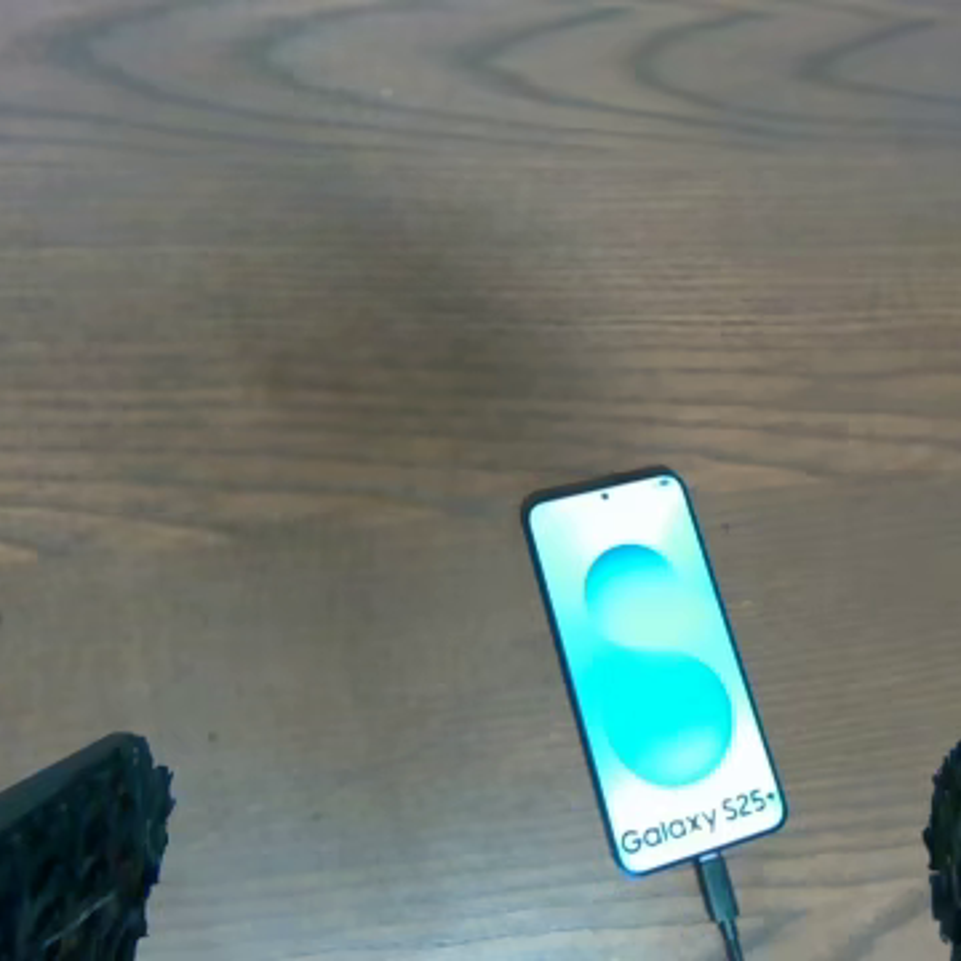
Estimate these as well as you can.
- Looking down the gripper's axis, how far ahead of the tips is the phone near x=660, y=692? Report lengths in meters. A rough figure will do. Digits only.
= 0.22
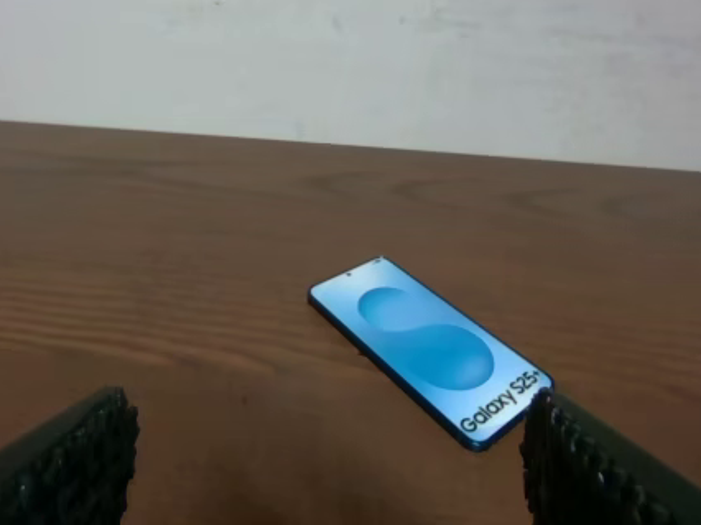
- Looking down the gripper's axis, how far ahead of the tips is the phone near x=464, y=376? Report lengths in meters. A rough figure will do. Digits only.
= 0.18
